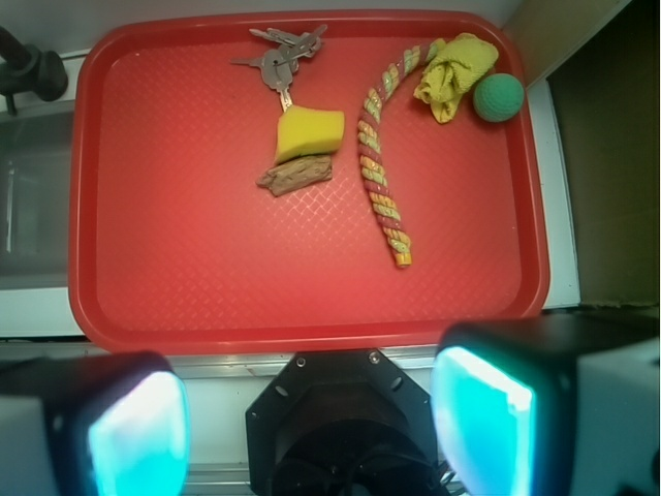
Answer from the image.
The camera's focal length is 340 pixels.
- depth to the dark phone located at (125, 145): no dark phone visible
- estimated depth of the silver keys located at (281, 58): 31.0 centimetres
